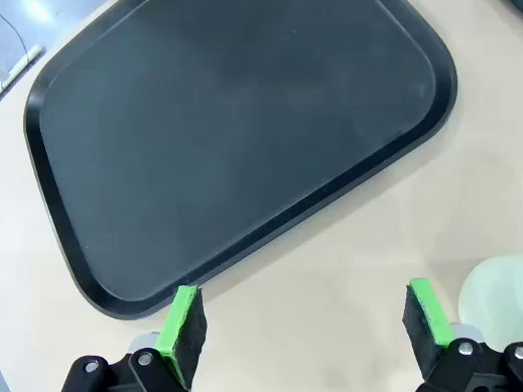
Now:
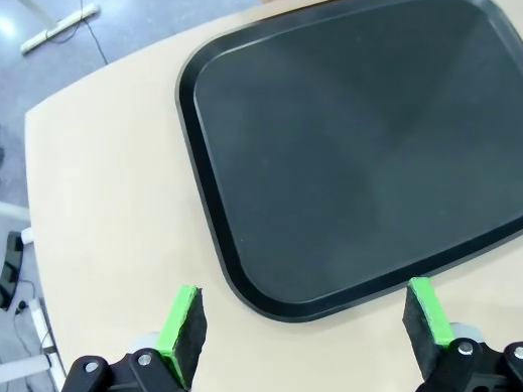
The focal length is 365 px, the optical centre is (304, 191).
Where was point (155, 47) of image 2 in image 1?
[14, 87]
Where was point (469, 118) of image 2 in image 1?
[289, 54]
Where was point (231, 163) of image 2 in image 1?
[69, 174]
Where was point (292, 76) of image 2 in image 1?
[108, 73]
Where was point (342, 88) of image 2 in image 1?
[150, 69]
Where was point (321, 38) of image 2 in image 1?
[132, 26]
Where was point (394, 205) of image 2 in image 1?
[211, 175]
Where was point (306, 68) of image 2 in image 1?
[119, 60]
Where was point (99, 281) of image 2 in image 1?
[8, 305]
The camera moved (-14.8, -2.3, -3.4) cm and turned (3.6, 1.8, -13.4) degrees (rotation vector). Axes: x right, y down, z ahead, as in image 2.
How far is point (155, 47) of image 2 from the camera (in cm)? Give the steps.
In image 1: (14, 87)
Lens distortion: too large to triangulate
Depth by eye ≈ 34.0 cm
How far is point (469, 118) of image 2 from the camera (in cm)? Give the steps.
In image 1: (289, 54)
Lens distortion: too large to triangulate
Depth by eye ≈ 30.7 cm
